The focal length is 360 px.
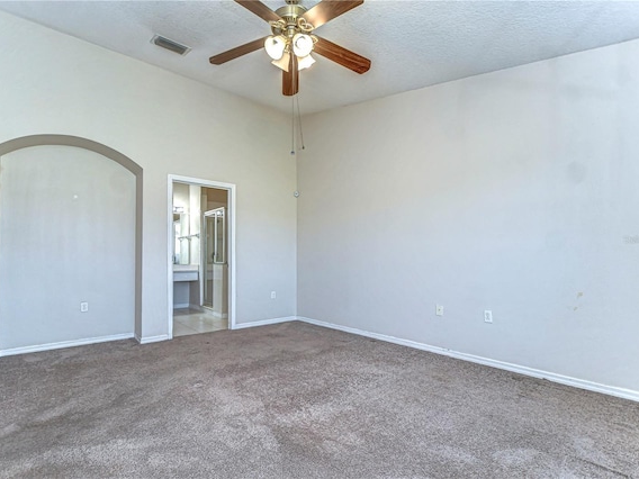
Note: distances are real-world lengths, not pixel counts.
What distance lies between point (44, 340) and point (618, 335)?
558 cm

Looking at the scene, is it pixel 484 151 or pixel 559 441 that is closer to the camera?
pixel 559 441

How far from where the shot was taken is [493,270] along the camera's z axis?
12.4ft

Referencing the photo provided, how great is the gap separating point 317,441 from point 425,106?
147 inches

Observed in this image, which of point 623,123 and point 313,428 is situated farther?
point 623,123

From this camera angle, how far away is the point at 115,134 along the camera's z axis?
158 inches

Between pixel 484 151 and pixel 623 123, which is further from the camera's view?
pixel 484 151

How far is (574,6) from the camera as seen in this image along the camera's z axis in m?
2.80

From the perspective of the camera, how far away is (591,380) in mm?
3187

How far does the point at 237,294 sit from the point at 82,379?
2.33m

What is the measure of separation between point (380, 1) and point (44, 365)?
4.40 meters

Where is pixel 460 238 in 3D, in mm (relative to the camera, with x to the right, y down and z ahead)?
(1540, -6, 4027)

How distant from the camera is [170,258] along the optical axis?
4.40 m

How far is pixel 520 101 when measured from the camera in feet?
12.0

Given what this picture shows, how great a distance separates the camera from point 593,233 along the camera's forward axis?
323 cm

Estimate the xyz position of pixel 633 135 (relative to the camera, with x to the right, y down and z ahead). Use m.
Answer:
(2.58, -0.86, 3.09)

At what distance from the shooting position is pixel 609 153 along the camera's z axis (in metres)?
3.18

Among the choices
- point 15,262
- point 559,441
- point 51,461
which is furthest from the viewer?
point 15,262

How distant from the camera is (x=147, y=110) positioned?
4255 mm

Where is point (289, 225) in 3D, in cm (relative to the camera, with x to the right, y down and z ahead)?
(-49, -23, 577)

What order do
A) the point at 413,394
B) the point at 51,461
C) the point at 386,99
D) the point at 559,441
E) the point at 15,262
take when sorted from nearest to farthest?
the point at 51,461, the point at 559,441, the point at 413,394, the point at 15,262, the point at 386,99

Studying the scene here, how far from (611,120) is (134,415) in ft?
14.5

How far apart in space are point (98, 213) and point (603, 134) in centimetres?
528
